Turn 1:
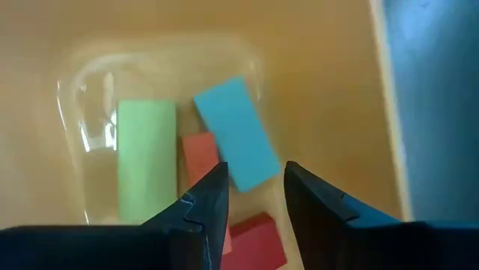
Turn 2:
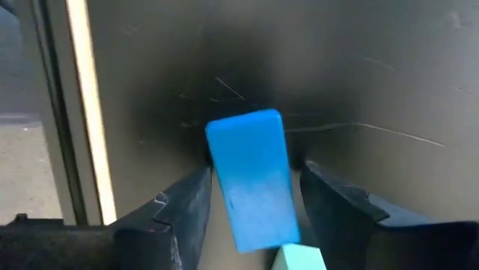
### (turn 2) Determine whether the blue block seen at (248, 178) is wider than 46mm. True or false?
False

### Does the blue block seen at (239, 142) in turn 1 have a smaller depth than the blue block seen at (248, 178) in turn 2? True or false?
False

